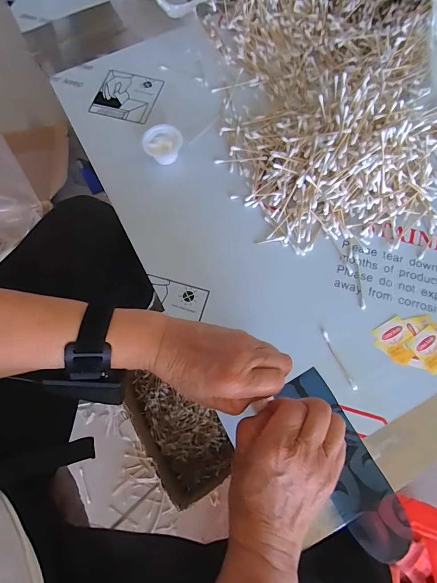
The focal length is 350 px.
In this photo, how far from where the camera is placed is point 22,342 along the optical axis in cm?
26.2

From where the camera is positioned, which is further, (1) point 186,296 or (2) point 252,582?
(1) point 186,296

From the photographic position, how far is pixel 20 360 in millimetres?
267

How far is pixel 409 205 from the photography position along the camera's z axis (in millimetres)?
451

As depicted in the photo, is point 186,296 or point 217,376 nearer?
point 217,376

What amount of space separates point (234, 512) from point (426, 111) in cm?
55.0

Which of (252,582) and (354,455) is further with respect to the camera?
(354,455)

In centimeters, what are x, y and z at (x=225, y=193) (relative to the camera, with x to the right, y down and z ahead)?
(1.0, -13.3, 47.3)

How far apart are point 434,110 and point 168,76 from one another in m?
0.39

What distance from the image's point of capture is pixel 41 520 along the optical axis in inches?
13.58

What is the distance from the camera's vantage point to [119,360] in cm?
28.9

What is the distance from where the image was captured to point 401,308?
1.393 ft

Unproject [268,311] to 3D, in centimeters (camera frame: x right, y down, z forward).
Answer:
(6.1, 2.4, 42.5)

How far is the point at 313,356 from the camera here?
0.41 meters

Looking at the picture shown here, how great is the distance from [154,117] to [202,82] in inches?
3.74

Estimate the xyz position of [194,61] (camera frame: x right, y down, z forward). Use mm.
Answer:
(-38, -358, 542)

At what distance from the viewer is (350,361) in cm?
40.4

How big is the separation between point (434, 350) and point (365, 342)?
8.0 centimetres

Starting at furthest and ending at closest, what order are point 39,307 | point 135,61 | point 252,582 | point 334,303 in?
point 135,61 > point 334,303 > point 39,307 > point 252,582

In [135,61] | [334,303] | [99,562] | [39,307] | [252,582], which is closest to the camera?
[252,582]

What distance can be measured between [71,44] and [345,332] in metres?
0.66

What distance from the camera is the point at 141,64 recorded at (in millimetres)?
550

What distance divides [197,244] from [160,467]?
0.53 metres
